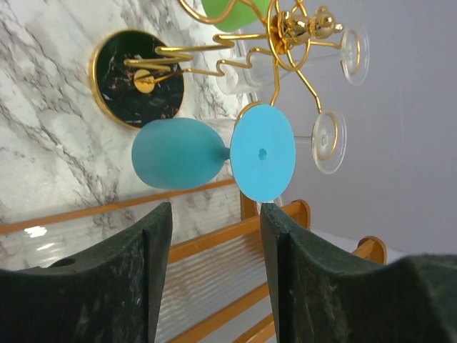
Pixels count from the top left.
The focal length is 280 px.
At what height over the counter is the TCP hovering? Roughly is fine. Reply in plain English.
The drop is 34 cm.
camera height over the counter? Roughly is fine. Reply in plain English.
It's 45 cm up.
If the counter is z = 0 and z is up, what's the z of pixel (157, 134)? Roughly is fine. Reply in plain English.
It's 19 cm up.
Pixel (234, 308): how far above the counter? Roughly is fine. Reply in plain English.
It's 16 cm up.
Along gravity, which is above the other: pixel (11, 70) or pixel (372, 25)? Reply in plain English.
It's pixel (372, 25).
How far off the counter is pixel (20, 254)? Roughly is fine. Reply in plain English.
Its height is 0 cm.
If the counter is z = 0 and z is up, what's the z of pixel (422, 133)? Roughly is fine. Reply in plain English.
Its height is 32 cm.
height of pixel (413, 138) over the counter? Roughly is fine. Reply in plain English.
Its height is 31 cm.
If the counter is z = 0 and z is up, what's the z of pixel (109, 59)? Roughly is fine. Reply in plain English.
Its height is 2 cm.
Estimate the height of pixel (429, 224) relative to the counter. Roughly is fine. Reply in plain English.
It's 33 cm up.
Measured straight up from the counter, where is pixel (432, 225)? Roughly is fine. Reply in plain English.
It's 34 cm up.
